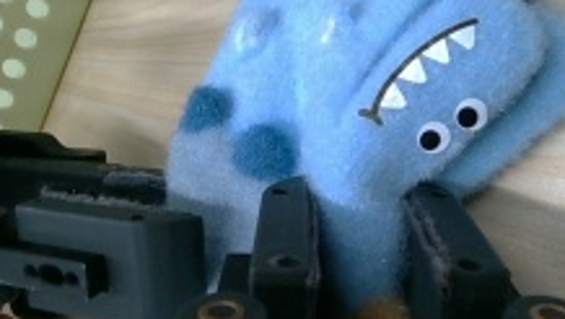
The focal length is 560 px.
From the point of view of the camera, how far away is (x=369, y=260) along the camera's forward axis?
90 mm

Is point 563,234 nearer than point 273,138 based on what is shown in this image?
Yes

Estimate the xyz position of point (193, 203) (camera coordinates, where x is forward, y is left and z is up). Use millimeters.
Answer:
(128, 20, -10)

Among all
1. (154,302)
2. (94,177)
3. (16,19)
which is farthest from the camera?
(16,19)

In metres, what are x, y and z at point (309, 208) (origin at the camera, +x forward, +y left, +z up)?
(0.092, -0.005, -0.008)

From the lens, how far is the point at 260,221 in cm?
8.6

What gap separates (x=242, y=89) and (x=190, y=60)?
71 mm

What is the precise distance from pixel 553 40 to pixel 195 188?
0.078m

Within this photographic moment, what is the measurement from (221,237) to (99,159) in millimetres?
70

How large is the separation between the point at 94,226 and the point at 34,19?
18.5 cm

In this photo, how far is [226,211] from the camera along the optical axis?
0.409 feet

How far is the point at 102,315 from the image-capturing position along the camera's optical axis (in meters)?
0.117

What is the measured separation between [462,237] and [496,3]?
0.119 feet

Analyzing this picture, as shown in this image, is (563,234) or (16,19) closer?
(563,234)

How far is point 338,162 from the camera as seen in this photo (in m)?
0.097

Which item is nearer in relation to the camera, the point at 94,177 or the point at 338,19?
the point at 338,19

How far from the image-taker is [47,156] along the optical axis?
6.94 inches

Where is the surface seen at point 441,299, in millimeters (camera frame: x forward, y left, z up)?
(70, -20, -18)

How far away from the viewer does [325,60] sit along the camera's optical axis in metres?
0.118

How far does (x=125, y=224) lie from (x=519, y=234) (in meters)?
0.073

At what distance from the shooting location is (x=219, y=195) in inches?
4.94

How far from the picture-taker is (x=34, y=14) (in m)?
0.263

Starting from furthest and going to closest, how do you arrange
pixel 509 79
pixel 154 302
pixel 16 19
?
pixel 16 19, pixel 154 302, pixel 509 79
